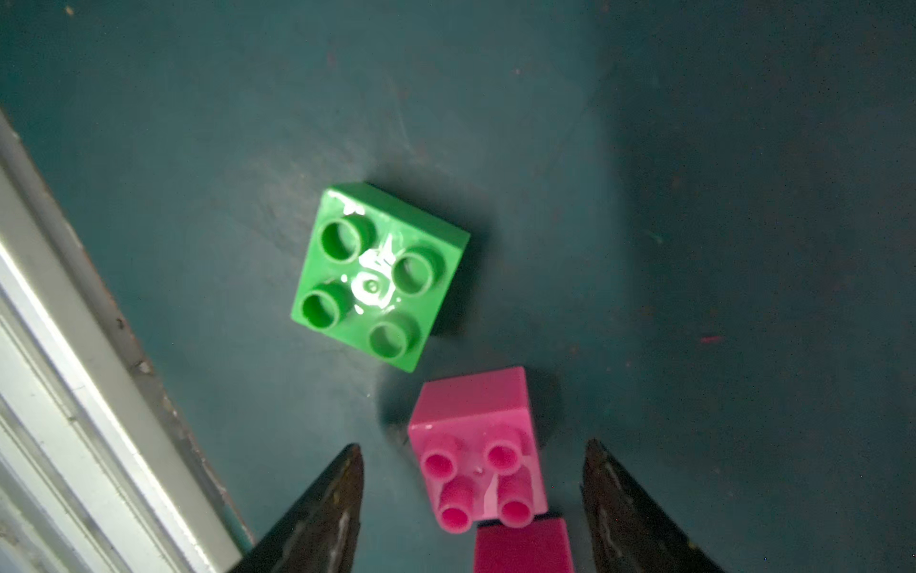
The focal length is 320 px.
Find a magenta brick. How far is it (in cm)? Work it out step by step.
Position in the image: (472, 428)
Opposite edges: (420, 464), (536, 444)
Size in pixels = sqrt((536 - 420)^2 + (464 - 444)^2) = 118 px
Actual size ≈ 2.9 cm
Distance = focal length * actual size / size in pixels = 320 * 2.9 / 118 = 7.9 cm
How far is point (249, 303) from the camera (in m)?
0.10
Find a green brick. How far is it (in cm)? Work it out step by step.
Position in the image: (383, 257)
Opposite edges: (309, 244), (442, 301)
Size in pixels = sqrt((442 - 309)^2 + (301 - 244)^2) = 145 px
Actual size ≈ 3.2 cm
Distance = focal length * actual size / size in pixels = 320 * 3.2 / 145 = 7.1 cm
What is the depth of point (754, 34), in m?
0.07
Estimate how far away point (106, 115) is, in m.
0.09
